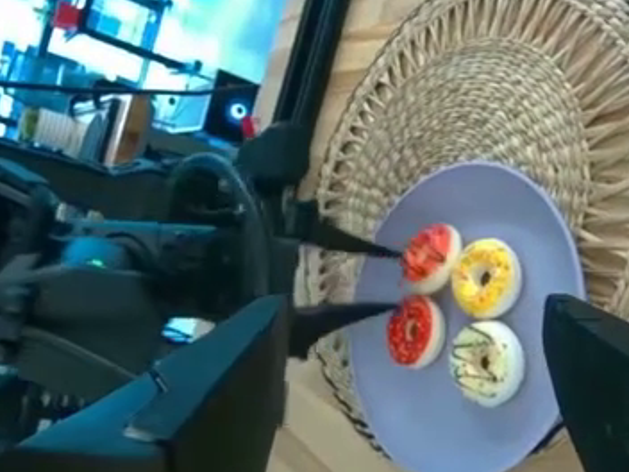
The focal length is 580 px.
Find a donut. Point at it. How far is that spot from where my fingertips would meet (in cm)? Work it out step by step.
Where the fingertips would meet: pixel (428, 326), depth ~ 10.9 cm
Donut: pixel (488, 362), depth ~ 33.4 cm
Ahead = object depth - fingertip depth = 33.4 - 10.9 = 22.5 cm
Right of the fingertips ~ 5.7 cm
Down from the fingertips ~ 5.9 cm
Total distance = sqrt(ahead**2 + right**2 + down**2) = sqrt(22.5**2 + 5.7**2 + 5.9**2) = 23.9 cm
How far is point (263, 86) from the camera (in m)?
0.771
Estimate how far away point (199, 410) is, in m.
0.064
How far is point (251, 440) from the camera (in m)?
0.083
